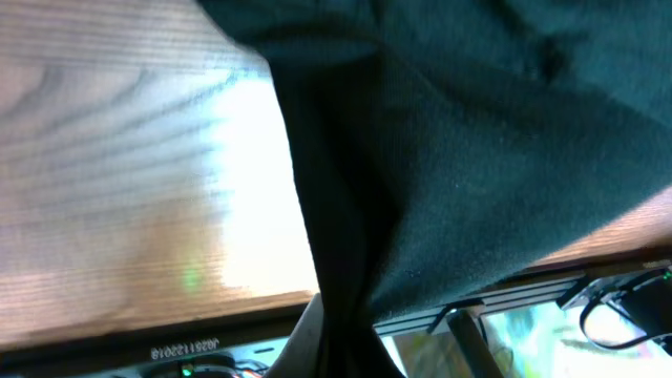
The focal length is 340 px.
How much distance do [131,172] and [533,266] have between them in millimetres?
367

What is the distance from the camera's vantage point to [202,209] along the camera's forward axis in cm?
18.6

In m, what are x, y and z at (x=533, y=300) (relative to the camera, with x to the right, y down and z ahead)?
(0.221, 0.125, 0.381)

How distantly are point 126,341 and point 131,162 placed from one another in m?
0.159

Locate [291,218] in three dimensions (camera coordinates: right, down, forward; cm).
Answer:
(-2.8, 1.8, 21.0)

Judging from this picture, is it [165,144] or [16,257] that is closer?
[165,144]

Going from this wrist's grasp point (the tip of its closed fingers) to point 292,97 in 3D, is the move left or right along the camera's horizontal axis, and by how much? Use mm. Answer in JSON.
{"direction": "left", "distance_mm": 19}

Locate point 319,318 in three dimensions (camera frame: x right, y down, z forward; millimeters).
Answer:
(-4, 29, 76)

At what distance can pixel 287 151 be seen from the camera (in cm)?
17.3

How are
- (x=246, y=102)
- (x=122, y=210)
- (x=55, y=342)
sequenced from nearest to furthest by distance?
(x=246, y=102)
(x=122, y=210)
(x=55, y=342)

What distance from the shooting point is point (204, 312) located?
0.260 metres

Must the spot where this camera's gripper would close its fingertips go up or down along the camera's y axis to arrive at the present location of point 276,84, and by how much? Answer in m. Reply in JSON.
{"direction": "up", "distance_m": 0.079}

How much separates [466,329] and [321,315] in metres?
0.305

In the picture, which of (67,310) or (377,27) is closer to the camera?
(377,27)

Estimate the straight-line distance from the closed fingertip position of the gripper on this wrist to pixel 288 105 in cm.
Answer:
9.2

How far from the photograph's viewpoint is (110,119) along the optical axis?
5.48 inches

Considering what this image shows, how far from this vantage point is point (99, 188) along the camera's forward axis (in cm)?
16.0

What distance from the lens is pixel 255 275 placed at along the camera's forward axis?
24.3 centimetres

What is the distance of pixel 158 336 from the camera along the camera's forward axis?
0.799 ft

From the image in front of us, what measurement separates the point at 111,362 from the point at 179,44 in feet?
0.744

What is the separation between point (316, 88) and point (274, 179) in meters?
0.058

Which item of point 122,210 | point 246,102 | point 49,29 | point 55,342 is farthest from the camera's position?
point 55,342

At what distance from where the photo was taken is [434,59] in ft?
0.495

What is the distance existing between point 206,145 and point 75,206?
7.2 centimetres

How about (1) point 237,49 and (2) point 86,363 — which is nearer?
(1) point 237,49

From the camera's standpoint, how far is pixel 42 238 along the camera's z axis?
0.566 feet

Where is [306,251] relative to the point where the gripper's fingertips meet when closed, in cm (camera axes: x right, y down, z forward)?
(-2.1, 0.9, 14.4)
